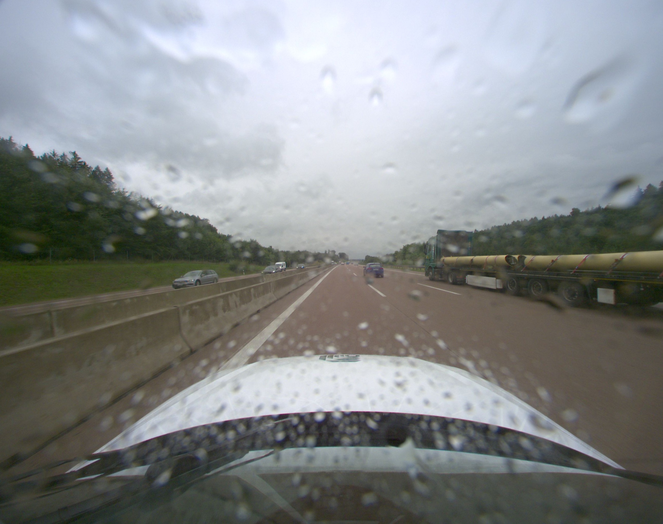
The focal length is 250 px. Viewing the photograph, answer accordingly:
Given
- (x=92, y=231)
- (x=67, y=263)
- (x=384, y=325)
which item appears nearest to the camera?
(x=384, y=325)

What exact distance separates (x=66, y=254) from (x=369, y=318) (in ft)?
137

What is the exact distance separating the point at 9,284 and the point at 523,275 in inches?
1406

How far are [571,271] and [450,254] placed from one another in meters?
8.47

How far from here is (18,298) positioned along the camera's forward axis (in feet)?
63.0

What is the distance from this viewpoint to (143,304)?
20.6 ft

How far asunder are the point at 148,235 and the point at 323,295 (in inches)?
1781

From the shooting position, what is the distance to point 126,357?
3194 millimetres

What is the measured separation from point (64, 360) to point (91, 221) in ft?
134

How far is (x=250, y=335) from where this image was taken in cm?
527

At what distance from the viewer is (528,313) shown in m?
7.14

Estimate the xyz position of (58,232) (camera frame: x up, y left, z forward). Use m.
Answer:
(3.32, 33.95, 30.37)

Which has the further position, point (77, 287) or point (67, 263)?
point (67, 263)

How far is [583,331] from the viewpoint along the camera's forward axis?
519cm

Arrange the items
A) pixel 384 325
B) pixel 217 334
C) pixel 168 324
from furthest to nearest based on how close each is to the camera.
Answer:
pixel 384 325 > pixel 217 334 > pixel 168 324

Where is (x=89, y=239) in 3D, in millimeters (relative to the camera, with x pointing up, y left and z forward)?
(2751, 32411, 32604)

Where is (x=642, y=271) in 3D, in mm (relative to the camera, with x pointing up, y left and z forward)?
(-290, -7941, 6428)

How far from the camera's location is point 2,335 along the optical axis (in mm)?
3652

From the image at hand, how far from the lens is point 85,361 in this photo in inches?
106

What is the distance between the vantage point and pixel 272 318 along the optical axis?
6956mm

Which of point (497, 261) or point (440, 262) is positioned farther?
point (440, 262)

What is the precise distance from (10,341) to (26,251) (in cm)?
3715

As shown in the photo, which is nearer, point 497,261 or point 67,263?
point 497,261
